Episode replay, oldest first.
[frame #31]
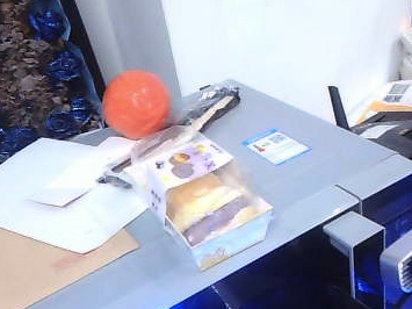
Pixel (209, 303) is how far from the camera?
15.7 in.
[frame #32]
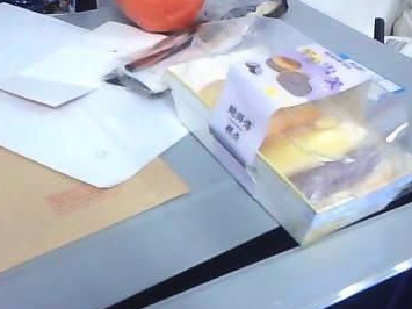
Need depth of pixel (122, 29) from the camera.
16.7 in.
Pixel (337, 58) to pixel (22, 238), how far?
7.2 in.
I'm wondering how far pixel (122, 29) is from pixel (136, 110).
4.5 in.
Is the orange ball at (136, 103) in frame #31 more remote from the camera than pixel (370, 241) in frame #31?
Yes.
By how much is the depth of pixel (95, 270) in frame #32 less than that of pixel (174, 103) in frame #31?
17.2 in.
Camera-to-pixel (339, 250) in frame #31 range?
16.8 in.
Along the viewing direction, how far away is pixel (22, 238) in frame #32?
9.6 in.
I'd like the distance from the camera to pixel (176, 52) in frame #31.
32.0 in.
